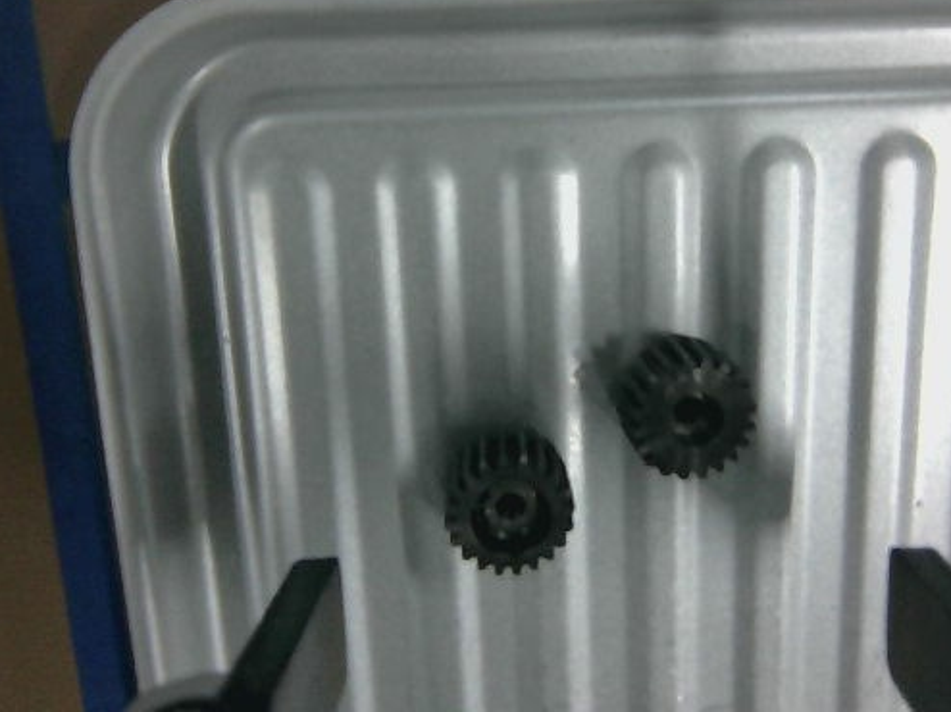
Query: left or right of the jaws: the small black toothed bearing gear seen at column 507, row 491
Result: left
